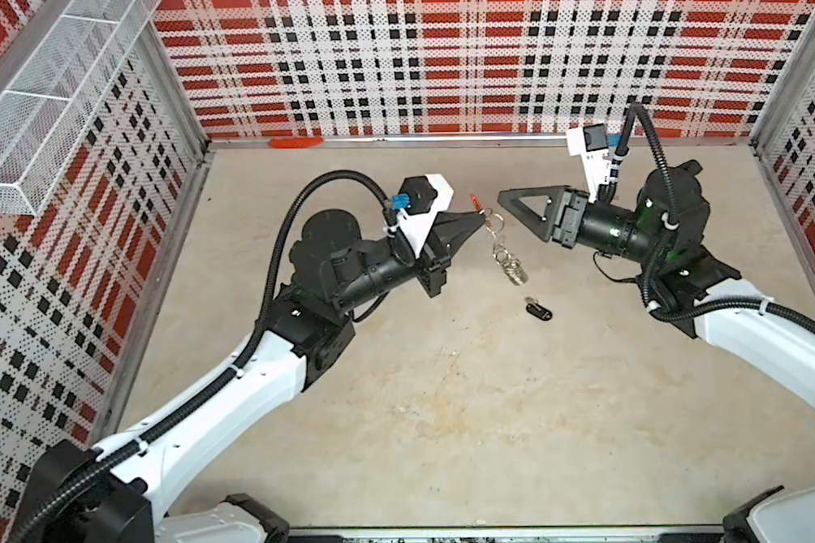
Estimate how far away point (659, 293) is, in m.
0.631
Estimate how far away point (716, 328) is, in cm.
58.7
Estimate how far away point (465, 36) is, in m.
1.113
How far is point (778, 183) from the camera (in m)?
1.230
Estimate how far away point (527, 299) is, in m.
1.005
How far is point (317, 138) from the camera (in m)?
1.287
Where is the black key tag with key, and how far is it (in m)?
(534, 307), 0.989 m
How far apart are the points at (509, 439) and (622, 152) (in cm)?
44.8
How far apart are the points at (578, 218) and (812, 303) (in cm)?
59.1
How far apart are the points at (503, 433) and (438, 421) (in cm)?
9.6
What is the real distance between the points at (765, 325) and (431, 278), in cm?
32.7
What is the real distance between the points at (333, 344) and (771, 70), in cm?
100.9
